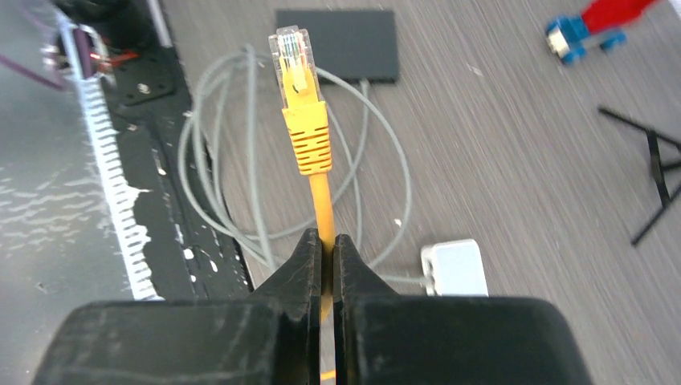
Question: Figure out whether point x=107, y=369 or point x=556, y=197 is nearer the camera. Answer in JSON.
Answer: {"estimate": "point x=107, y=369"}

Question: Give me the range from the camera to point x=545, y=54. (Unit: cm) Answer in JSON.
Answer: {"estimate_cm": 48.7}

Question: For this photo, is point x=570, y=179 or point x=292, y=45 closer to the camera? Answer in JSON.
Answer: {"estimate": "point x=292, y=45"}

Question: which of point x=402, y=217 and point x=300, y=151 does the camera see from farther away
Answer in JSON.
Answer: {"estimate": "point x=402, y=217"}

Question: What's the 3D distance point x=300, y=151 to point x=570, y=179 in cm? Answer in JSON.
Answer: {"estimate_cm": 46.8}

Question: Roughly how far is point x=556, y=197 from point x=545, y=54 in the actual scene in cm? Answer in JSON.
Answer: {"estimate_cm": 20.6}

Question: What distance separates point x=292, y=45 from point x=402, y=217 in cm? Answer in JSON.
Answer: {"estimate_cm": 35.4}

